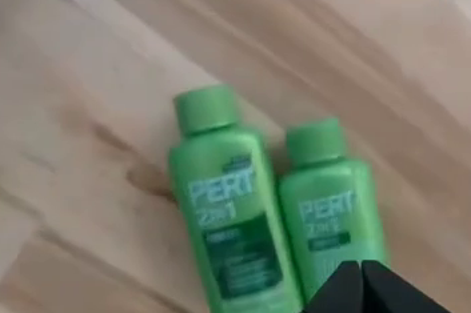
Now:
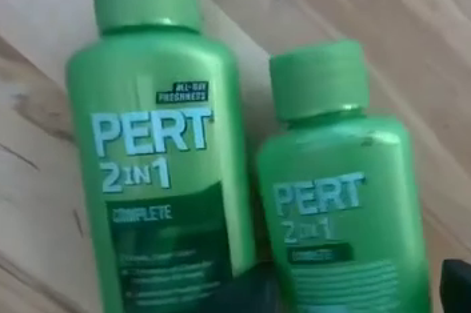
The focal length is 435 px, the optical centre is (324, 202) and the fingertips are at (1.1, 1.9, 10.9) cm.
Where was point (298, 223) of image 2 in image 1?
[316, 224]
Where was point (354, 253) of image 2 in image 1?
[351, 238]
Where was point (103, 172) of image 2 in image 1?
[198, 215]
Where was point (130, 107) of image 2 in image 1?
[208, 176]
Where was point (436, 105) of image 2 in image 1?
[388, 146]
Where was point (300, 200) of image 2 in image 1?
[317, 210]
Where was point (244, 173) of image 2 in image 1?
[276, 200]
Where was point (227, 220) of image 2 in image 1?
[271, 232]
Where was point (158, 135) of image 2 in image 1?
[226, 189]
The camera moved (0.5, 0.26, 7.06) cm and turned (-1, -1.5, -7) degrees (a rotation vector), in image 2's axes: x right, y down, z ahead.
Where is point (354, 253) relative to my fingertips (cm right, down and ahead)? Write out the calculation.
Same point in image 1: (351, 238)
Lens distortion: small, but the parallax is too slight for a reliable depth
Depth: about 9.8 cm
Right of the camera = (x - centre x) * depth / focal length = (354 - 324) * 9.8 / 435 = 0.7 cm
Down from the camera = (y - centre y) * depth / focal length = (253 - 202) * 9.8 / 435 = 1.1 cm
From the fingertips = (right, down, depth) - fingertips = (0.7, 1.1, 9.8) - (1.1, 1.9, 10.9) = (-0.4, -0.8, -1.1) cm
Would closing now pinch that exact spot? maybe
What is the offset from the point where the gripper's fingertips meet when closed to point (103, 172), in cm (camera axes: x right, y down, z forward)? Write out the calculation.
Same point in image 1: (198, 215)
Lens distortion: small
Without the rotation = (198, 215) rotated by (1, 1.5, 7) degrees = (210, 193)
Shift in x = 210 - 103 = 107 px
Pixels from centre = 210 - 324 = -114 px
Depth = (focal length * move right - pixels from centre * move ahead) / shift = (435 * 0.5 - (-114) * 7.06) / 107 = (217.5 - (-804.84)) / 107 = 1022.34 / 107 = 9.6 cm
Right of the camera = (x - centre x) * depth / focal length = (103 - 324) * 9.6 / 435 = -4.9 cm
Down from the camera = (y - centre y) * depth / focal length = (172 - 202) * 9.6 / 435 = -0.7 cm
From the fingertips = (right, down, depth) - fingertips = (-4.9, -0.7, 9.6) - (1.1, 1.9, 10.9) = (-6.0, -2.6, -1.3) cm
Would closing now pinch that exact spot? no
